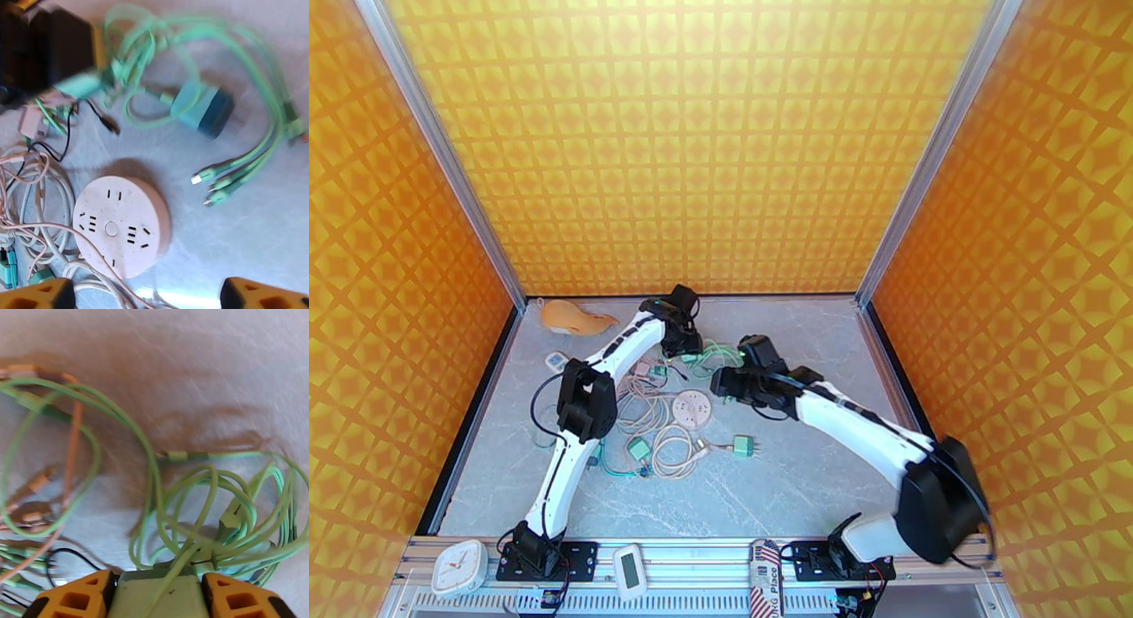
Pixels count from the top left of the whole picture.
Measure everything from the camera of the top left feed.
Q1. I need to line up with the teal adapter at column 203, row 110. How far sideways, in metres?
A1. 0.044 m to the right.

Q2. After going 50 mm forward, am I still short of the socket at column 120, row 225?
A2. Yep.

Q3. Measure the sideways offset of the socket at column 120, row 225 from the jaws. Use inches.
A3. 1.1 in to the left.

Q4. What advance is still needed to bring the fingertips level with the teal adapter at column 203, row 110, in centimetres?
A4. 13.1 cm.

